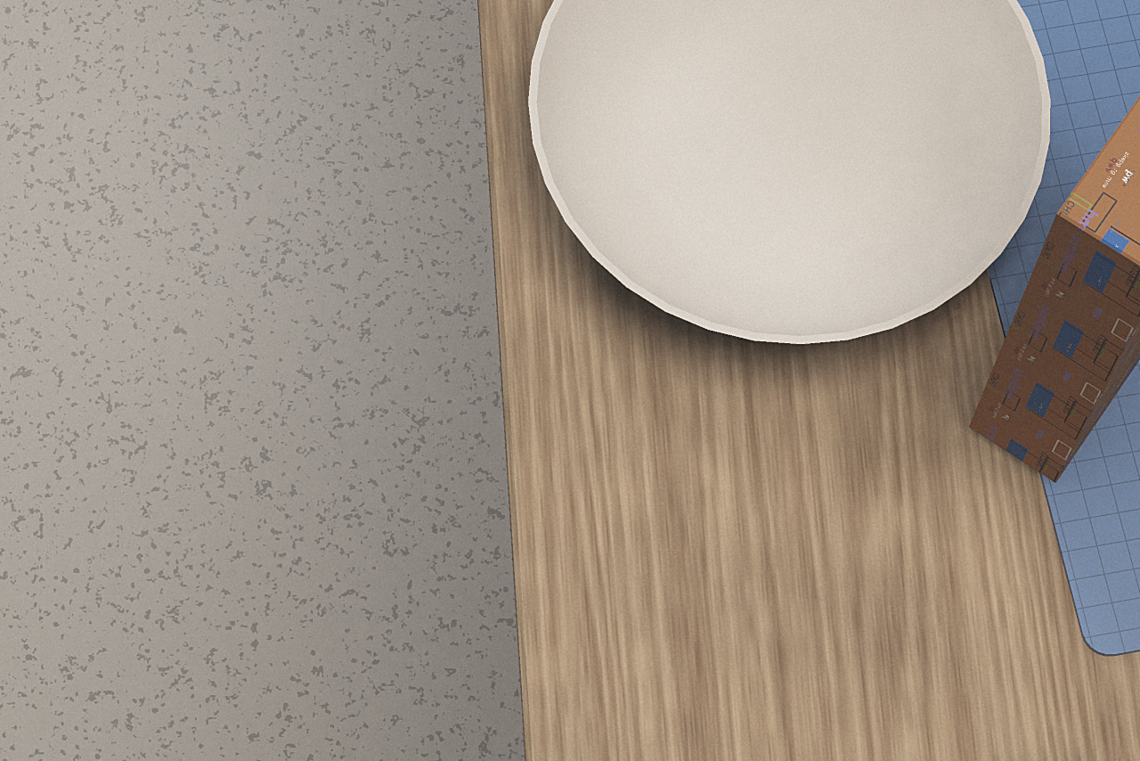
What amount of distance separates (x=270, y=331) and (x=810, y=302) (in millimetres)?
757

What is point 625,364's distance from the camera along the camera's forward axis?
111.0 cm

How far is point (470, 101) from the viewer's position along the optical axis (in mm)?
1869

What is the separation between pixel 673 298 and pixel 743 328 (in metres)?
0.029

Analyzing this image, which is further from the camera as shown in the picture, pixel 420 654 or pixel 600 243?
pixel 420 654

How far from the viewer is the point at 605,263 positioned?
107.9 cm

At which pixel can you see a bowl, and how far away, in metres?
(791, 152), 1.134 metres

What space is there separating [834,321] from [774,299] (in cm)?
2.6

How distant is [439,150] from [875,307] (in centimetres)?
79.5

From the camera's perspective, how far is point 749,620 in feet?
3.531

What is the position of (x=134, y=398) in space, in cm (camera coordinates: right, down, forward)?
(-25.3, 1.1, 179.5)

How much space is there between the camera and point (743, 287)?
3.633 ft

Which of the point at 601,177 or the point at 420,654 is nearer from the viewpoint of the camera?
the point at 601,177

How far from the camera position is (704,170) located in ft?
3.709

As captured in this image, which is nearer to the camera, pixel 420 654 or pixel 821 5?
pixel 821 5

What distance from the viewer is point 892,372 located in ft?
3.644

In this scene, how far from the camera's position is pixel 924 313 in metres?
1.075

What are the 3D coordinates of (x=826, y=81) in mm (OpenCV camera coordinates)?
(95, -111, 1145)
